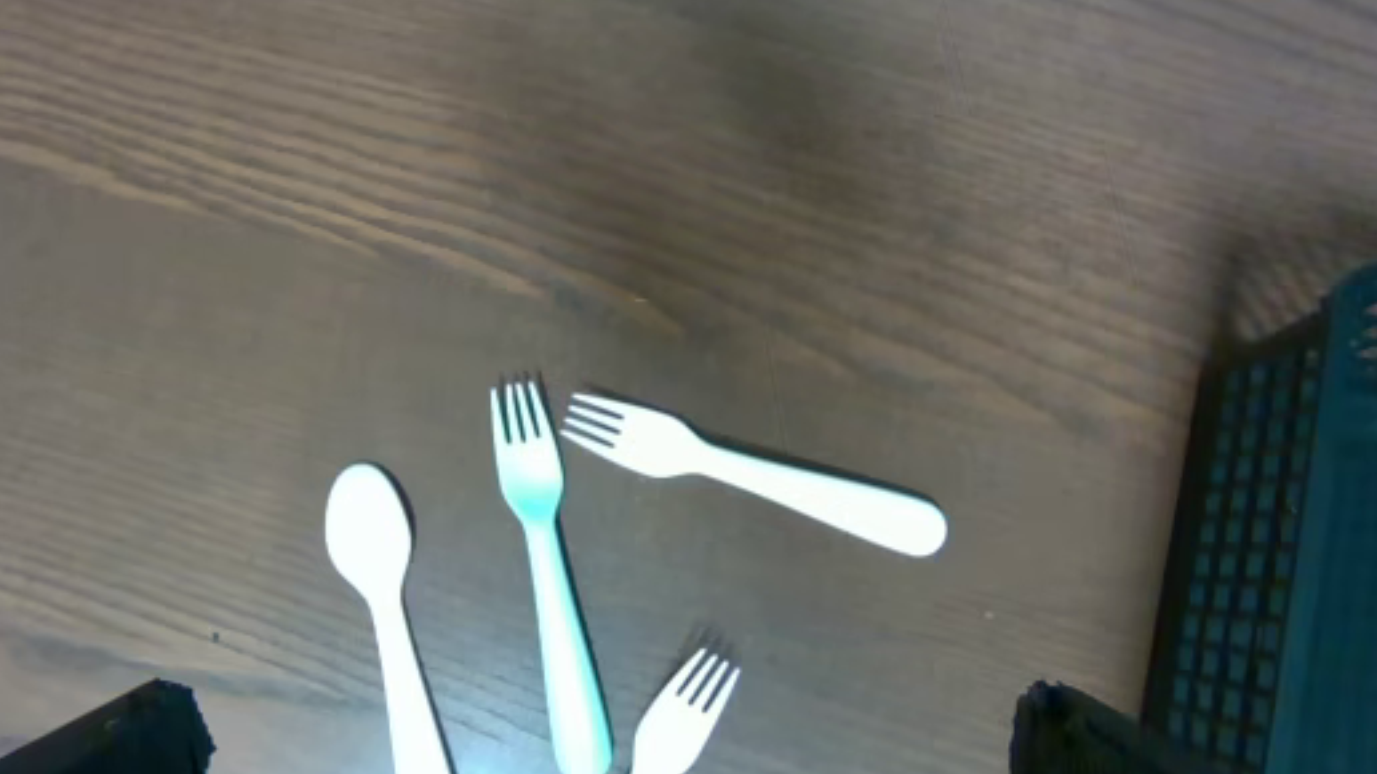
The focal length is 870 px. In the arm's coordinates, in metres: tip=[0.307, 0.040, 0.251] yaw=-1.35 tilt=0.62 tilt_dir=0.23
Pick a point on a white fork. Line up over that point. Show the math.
White fork: pixel (636, 436)
Where the gripper would land: (595, 610)
Error right in the picture ≈ 0.016 m
Error up in the picture ≈ 0.070 m
Picture right, in the arm's axes = (cos(yaw), sin(yaw)) = (cos(-1.35), sin(-1.35)) = (0.219, -0.976)
Picture up, in the arm's axes = (-sin(yaw), cos(yaw)) = (0.976, 0.219)
Move = error right * picture right + error up * picture up = 0.016 * (0.219, -0.976) + 0.070 * (0.976, 0.219) = (0.072, 0.000) m
New position = tip + move = (0.307, 0.040) + (0.072, 0.000) = (0.379, 0.040) m
Length of the move = sqrt(0.072^2 + 0.000^2) = 0.072 m
Already lined up (within 0.02 m)? 0.072 >= 0.02, so no
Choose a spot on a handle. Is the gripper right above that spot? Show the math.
Handle: pixel (583, 745)
Where the gripper would land: (595, 610)
Error right in the picture ≈ -0.005 m
Error up in the picture ≈ -0.053 m
Picture right, in the arm's axes = (cos(yaw), sin(yaw)) = (cos(-1.35), sin(-1.35)) = (0.219, -0.976)
Picture up, in the arm's axes = (-sin(yaw), cos(yaw)) = (0.976, 0.219)
Move = error right * picture right + error up * picture up = -0.005 * (0.219, -0.976) + (-0.053) * (0.976, 0.219) = (-0.053, -0.007) m
New position = tip + move = (0.307, 0.040) + (-0.053, -0.007) = (0.254, 0.033) m
Length of the move = sqrt((-0.053)^2 + (-0.007)^2) = 0.053 m
Lined up (within 0.02 m)? 0.053 >= 0.02, so no
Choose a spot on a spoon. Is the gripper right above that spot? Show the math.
Spoon: pixel (369, 540)
Where the gripper would land: (595, 610)
Error right in the picture ≈ -0.094 m
Error up in the picture ≈ 0.026 m
Picture right, in the arm's axes = (cos(yaw), sin(yaw)) = (cos(-1.35), sin(-1.35)) = (0.219, -0.976)
Picture up, in the arm's axes = (-sin(yaw), cos(yaw)) = (0.976, 0.219)
Move = error right * picture right + error up * picture up = -0.094 * (0.219, -0.976) + 0.026 * (0.976, 0.219) = (0.005, 0.097) m
New position = tip + move = (0.307, 0.040) + (0.005, 0.097) = (0.312, 0.137) m
Length of the move = sqrt(0.005^2 + 0.097^2) = 0.097 m
Lined up (within 0.02 m)? 0.097 >= 0.02, so no
